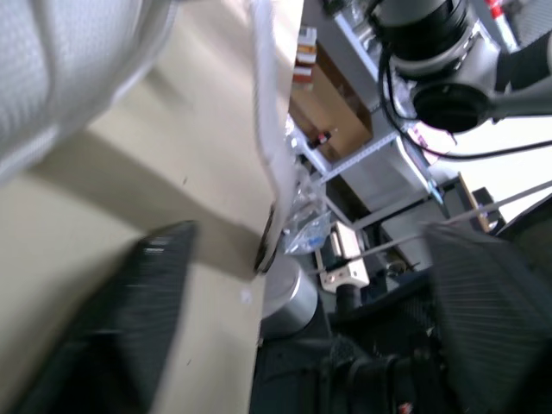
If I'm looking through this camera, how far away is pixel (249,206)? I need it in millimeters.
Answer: 137
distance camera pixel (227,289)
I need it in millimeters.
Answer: 106
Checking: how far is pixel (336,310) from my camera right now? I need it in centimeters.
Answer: 53.6
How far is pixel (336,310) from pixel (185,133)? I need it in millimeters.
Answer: 469
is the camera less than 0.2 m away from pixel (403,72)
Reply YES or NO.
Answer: NO
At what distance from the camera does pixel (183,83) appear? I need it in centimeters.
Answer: 14.3
